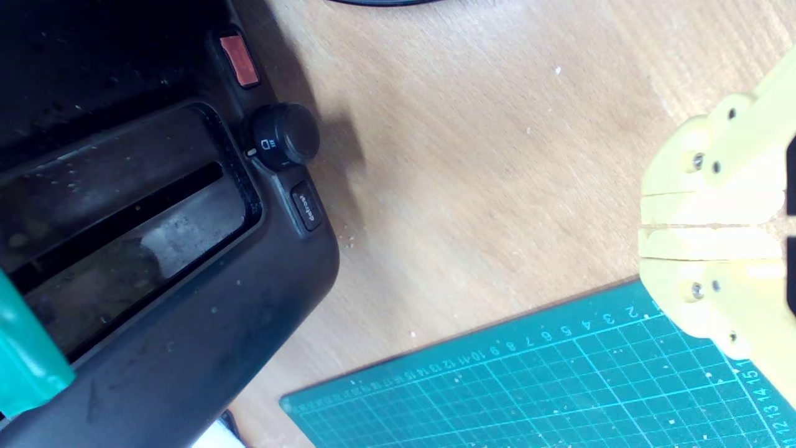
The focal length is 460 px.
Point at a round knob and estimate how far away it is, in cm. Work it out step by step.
Pixel: (283, 122)
Opposite edges: (280, 103), (291, 166)
Size in pixels = sqrt((291 - 280)^2 + (166 - 103)^2) = 64 px
Real size: about 3.3 cm
Distance from the camera = focal length * real size / size in pixels = 460 * 3.3 / 64 = 23.7 cm
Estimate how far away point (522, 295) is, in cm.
31.3
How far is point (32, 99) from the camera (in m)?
0.165
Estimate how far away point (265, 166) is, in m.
0.258
